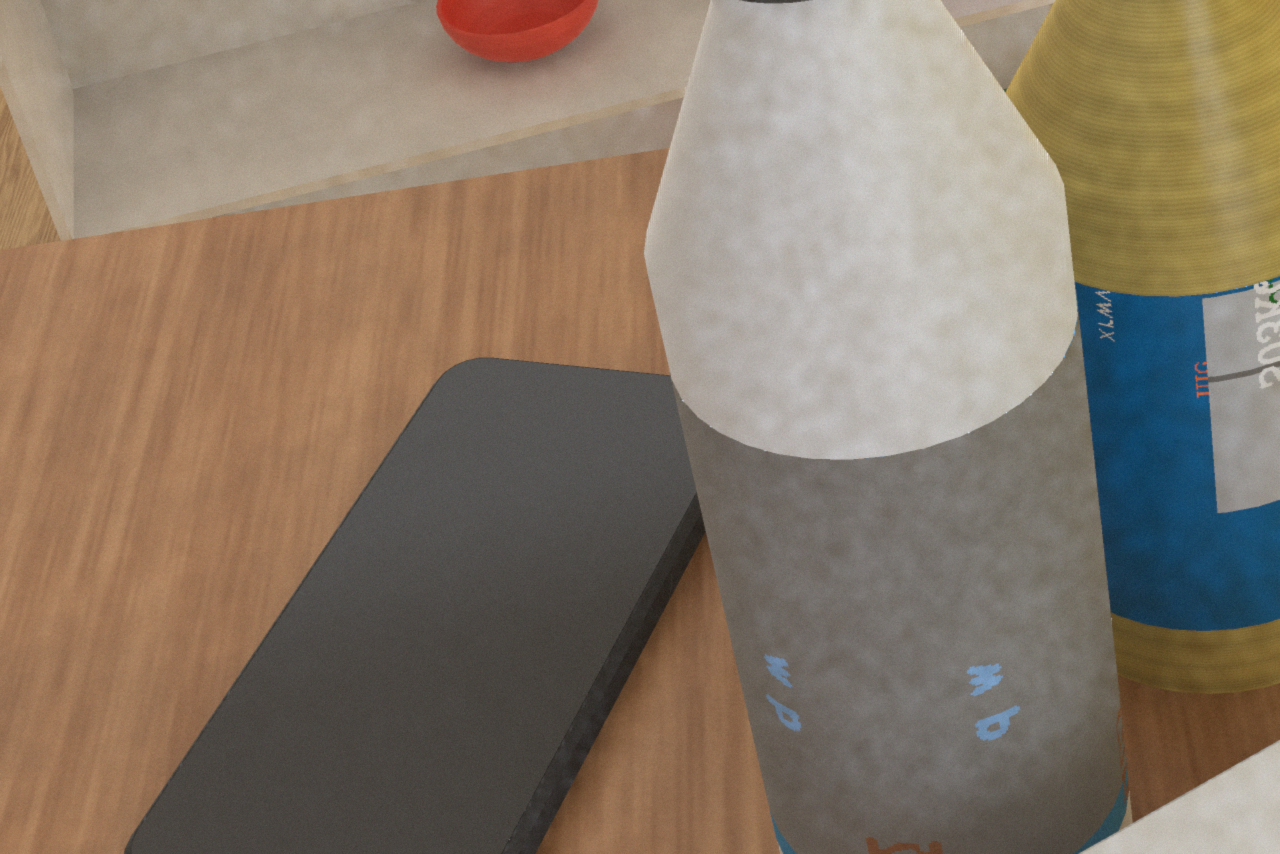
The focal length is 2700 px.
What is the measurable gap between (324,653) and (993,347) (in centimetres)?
19.0

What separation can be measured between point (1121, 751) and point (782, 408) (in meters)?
0.101

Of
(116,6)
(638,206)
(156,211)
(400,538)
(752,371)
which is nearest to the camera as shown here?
(752,371)

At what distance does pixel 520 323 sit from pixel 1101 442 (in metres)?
0.181

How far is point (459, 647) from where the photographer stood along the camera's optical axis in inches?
19.47

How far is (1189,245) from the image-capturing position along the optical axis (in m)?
0.403

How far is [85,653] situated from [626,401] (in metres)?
0.117

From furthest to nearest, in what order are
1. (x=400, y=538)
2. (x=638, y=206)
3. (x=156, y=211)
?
(x=156, y=211) > (x=638, y=206) > (x=400, y=538)

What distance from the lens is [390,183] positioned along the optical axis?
69.34 inches

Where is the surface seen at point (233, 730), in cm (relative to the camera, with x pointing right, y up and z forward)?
(-7.3, -5.5, 48.9)

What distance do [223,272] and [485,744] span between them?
0.187 m

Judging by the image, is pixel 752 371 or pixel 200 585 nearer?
pixel 752 371

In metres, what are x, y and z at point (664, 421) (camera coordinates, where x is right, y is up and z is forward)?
(0.005, 0.001, 0.535)

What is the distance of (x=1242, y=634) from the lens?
1.485 feet

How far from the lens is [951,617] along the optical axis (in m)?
0.373

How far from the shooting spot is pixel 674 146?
0.357m

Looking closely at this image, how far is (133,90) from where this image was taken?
1666 millimetres

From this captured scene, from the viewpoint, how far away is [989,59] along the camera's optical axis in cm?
178.2

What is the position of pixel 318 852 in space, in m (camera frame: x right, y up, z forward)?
(-0.055, -0.073, 0.461)

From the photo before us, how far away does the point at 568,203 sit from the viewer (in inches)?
24.28

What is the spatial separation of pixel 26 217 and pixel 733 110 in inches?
64.64

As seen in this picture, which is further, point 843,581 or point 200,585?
point 200,585

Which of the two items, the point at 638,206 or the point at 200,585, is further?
the point at 638,206
